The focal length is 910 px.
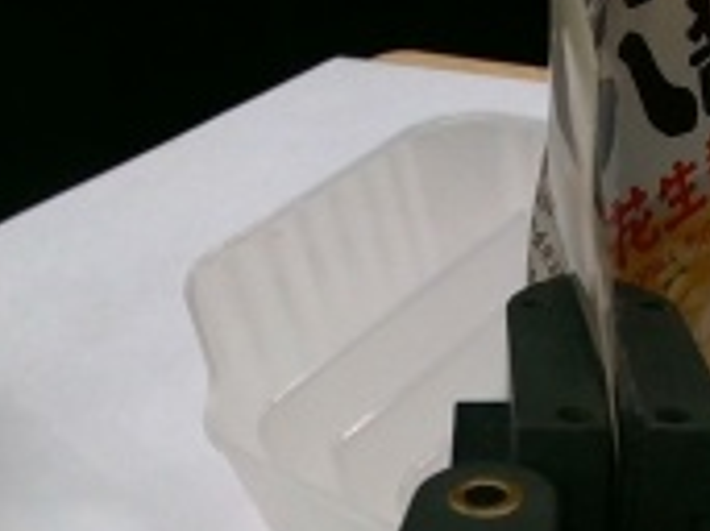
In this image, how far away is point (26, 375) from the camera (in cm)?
41.6

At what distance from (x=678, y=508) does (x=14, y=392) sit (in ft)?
1.230

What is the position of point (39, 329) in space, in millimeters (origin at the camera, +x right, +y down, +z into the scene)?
(-144, 31, 449)

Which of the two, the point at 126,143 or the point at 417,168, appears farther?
the point at 126,143

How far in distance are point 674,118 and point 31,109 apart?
1.191m

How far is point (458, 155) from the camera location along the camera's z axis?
32.0 centimetres

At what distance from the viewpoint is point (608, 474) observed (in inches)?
3.03

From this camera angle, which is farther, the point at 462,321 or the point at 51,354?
the point at 51,354

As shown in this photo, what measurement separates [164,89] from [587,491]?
1289mm

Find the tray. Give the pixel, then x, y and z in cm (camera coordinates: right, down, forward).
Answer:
[313,267], at (-1.2, 0.1, 29.7)

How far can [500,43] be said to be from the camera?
1.556 m

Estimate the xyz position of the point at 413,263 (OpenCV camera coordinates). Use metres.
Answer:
(0.022, -0.001, 0.324)

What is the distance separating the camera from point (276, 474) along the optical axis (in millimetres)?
251

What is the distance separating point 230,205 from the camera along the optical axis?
52.1 centimetres

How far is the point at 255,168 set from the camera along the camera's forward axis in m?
0.558

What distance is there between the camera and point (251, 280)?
0.282 m

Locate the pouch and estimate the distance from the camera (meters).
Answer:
(637, 89), 0.093 meters

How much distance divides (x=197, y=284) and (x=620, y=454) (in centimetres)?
20.4

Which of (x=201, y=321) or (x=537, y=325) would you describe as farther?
(x=201, y=321)
